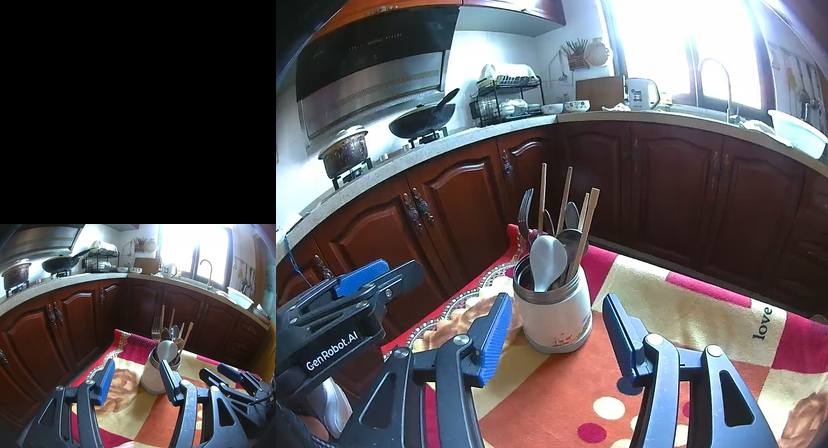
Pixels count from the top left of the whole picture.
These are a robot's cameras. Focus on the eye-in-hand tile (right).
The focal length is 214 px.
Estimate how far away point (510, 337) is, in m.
0.32
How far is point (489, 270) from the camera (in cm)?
47.9
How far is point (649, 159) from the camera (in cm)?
81.5
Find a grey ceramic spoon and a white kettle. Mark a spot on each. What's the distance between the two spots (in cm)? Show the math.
Grey ceramic spoon: at (547, 260), depth ≈ 25.7 cm
White kettle: at (640, 93), depth ≈ 94.2 cm
Difference in the image plane ≈ 104.7 cm
Depth difference = 94.2 - 25.7 = 68.5 cm
Distance = sqrt(difference in the image plane^2 + depth difference^2) = sqrt(104.7^2 + 68.5^2) = 125.1 cm
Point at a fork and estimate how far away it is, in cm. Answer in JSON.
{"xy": [525, 210], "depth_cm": 26.6}
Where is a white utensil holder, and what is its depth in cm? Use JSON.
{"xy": [556, 317], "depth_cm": 23.9}
